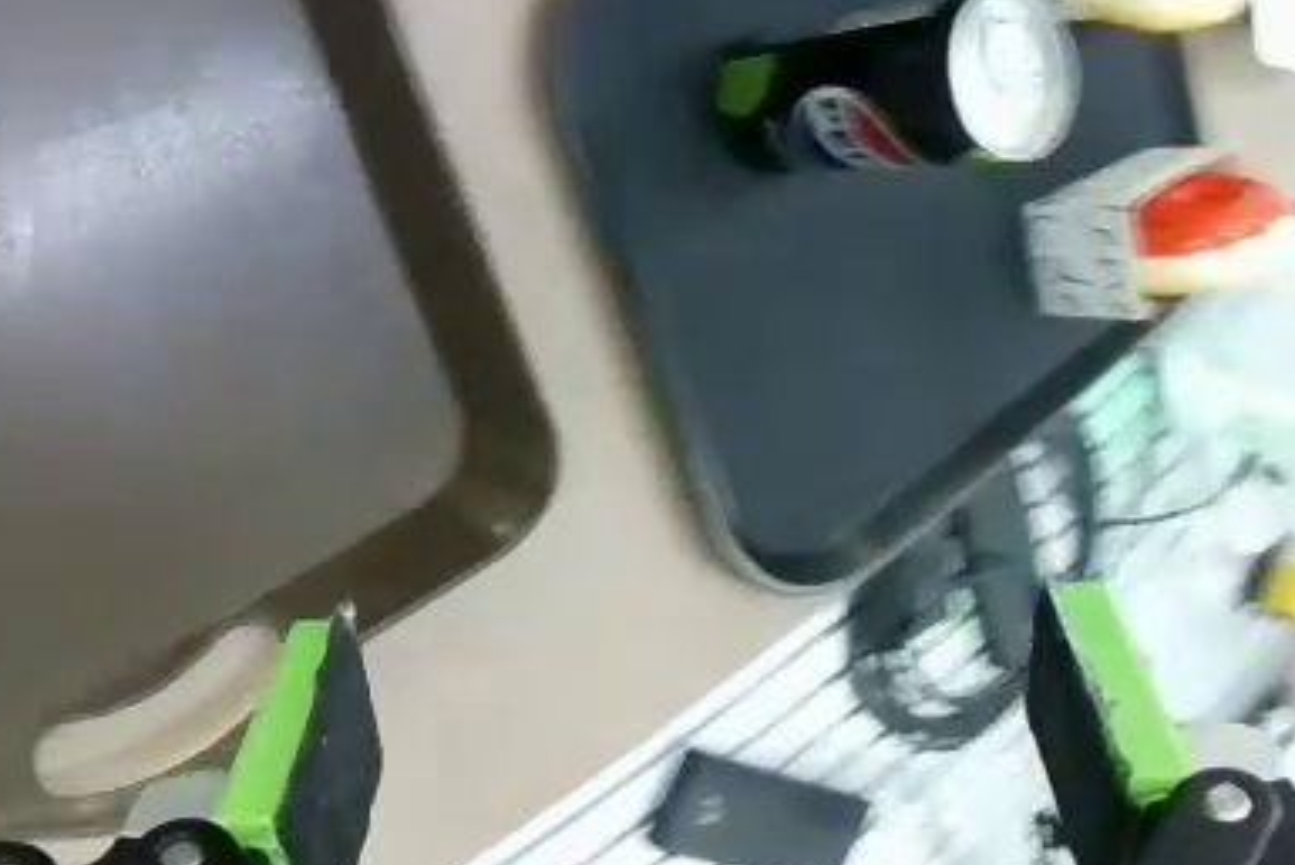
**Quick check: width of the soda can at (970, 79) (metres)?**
0.046 m

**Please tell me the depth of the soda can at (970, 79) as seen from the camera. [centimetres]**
33.4 cm

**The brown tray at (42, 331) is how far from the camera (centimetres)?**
29.9 cm

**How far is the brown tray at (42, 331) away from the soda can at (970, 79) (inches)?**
10.5 in

